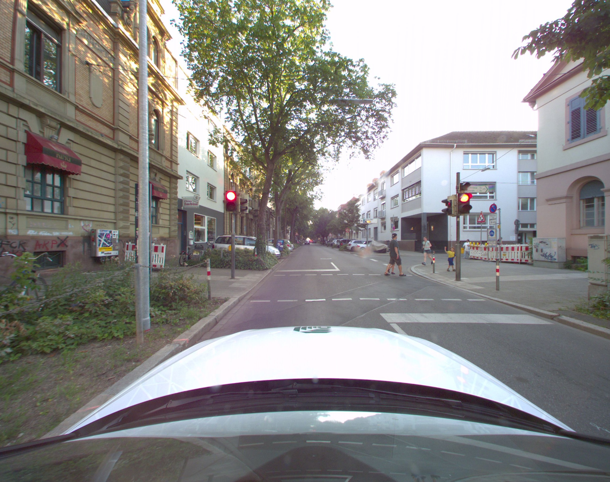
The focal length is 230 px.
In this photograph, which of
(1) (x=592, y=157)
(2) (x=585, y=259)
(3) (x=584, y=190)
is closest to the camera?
(2) (x=585, y=259)

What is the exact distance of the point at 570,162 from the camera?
10.2 metres

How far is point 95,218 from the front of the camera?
8.88 meters

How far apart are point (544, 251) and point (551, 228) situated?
119 centimetres

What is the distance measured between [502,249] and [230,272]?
15931 millimetres

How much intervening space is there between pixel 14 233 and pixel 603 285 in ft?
48.2

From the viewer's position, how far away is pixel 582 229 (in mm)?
9922

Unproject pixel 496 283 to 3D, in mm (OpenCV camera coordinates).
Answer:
(5540, 1279, 6747)

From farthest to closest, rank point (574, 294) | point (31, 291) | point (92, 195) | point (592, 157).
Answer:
point (592, 157) > point (92, 195) > point (574, 294) > point (31, 291)

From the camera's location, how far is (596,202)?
9681 millimetres

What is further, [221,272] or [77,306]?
[221,272]

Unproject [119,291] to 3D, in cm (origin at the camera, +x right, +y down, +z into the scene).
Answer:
(-355, 96, 426)

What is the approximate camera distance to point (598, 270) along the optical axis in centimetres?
500

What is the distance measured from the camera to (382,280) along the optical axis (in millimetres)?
8357

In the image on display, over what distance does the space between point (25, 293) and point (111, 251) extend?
7.60 metres

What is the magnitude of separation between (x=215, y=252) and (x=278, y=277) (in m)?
4.70

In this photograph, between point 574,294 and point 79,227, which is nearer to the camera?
point 574,294

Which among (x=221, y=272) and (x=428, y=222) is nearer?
(x=221, y=272)

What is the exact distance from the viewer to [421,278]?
9.01m

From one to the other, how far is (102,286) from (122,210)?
7836 millimetres

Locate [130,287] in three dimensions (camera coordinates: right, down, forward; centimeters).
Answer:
(-366, 96, 468)

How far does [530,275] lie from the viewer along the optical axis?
865 centimetres

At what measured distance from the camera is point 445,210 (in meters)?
8.85
